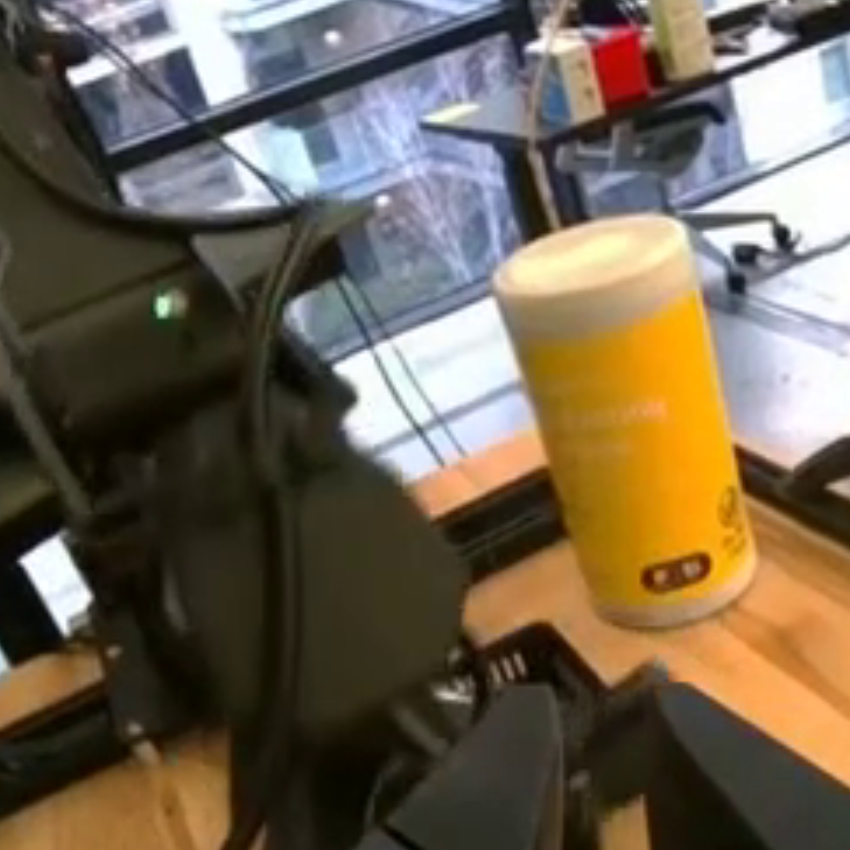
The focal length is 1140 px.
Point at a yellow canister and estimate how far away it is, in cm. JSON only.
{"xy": [599, 288], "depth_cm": 56.0}
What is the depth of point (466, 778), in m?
0.084
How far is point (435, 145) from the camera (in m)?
3.658
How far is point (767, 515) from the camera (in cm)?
73.4
